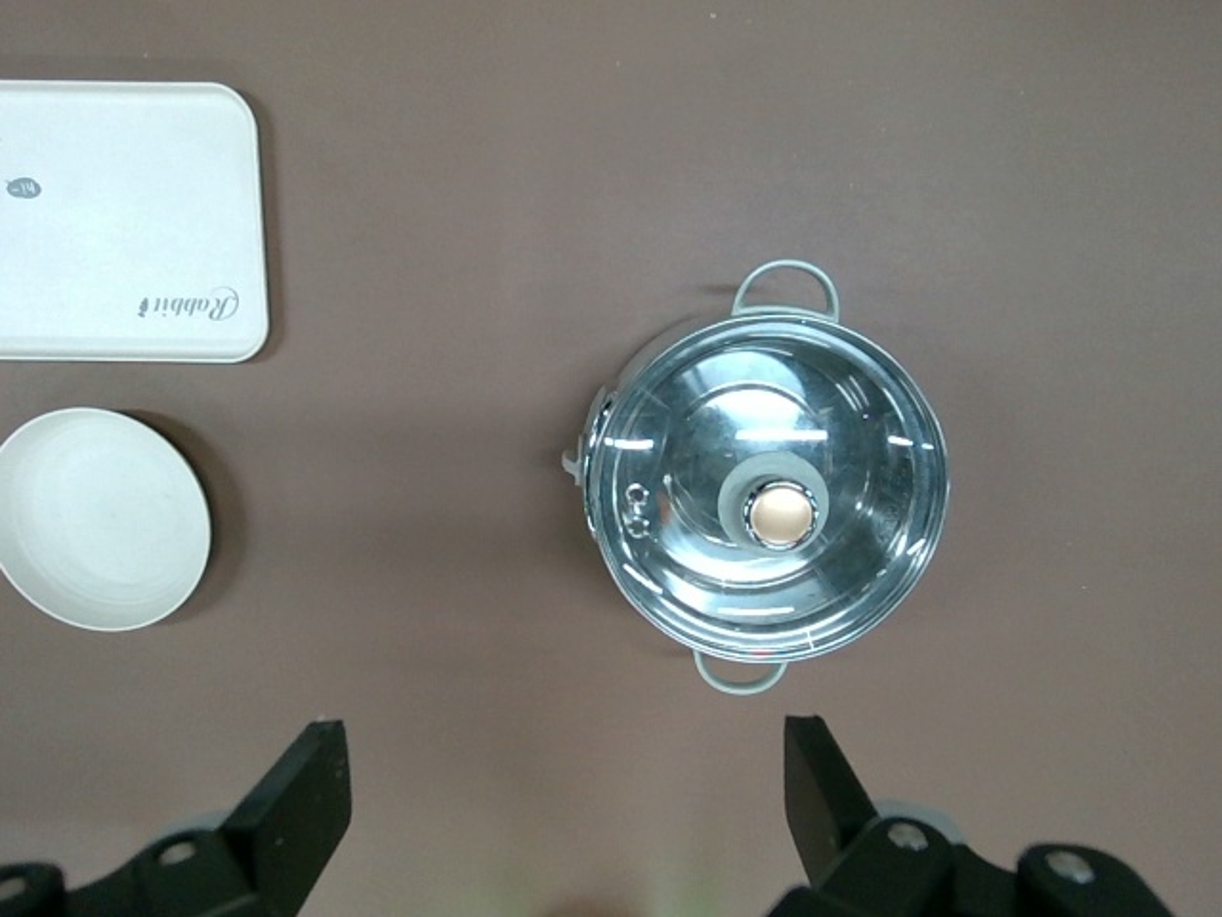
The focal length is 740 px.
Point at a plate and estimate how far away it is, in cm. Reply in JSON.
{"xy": [104, 507], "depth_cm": 65.0}
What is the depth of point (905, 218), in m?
0.586
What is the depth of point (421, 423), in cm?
63.0
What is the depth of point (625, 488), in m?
0.513
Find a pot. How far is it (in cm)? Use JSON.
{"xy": [757, 467], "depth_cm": 46.7}
